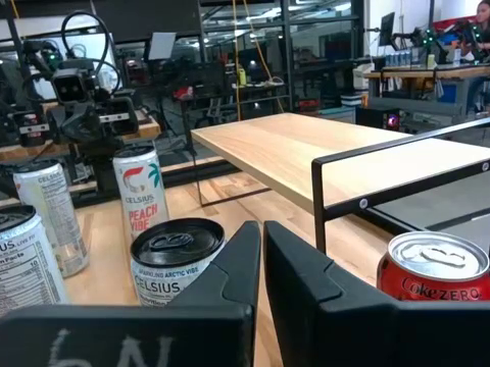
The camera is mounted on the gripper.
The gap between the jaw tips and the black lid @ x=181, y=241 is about 10.0 centimetres.
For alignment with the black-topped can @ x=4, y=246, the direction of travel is left.
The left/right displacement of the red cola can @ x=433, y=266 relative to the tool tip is 10.8 centimetres right.
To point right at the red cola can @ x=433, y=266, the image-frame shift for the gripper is down.
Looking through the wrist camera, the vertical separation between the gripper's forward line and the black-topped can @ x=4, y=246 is 7.2 centimetres down.
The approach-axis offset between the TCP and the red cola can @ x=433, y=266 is 7.2 centimetres.
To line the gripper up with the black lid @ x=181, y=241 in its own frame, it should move 4.3 centimetres left and 4.7 centimetres down.
